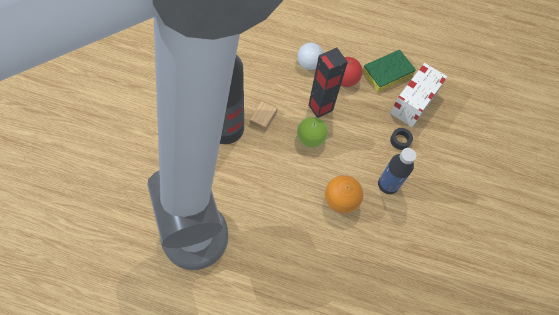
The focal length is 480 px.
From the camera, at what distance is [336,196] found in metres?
0.991

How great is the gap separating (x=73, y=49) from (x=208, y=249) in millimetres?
655

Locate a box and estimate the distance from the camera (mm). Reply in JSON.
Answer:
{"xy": [327, 82], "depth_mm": 1016}

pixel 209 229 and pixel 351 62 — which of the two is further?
pixel 351 62

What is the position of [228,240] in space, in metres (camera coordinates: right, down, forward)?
(-0.108, 0.173, 1.000)

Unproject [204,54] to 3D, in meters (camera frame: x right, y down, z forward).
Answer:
(-0.068, -0.093, 0.429)

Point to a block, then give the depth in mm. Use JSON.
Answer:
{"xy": [263, 115], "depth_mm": 1119}

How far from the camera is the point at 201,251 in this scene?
95.7cm

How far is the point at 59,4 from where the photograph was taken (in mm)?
327

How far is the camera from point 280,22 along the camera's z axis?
1.274 metres

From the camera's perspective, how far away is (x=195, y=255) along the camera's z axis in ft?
3.127

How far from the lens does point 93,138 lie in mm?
1091

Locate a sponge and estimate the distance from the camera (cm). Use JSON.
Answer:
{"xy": [388, 70], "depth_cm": 118.9}

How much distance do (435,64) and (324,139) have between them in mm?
400

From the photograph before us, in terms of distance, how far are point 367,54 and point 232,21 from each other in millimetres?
920

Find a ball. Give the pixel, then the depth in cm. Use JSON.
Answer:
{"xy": [309, 55], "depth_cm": 115.6}

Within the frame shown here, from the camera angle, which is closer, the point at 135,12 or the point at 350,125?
the point at 135,12

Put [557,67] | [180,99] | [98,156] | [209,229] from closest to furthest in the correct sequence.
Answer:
[180,99]
[209,229]
[98,156]
[557,67]

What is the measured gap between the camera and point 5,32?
12.81 inches

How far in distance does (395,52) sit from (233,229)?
0.608 m

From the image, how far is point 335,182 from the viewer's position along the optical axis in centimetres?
100.4
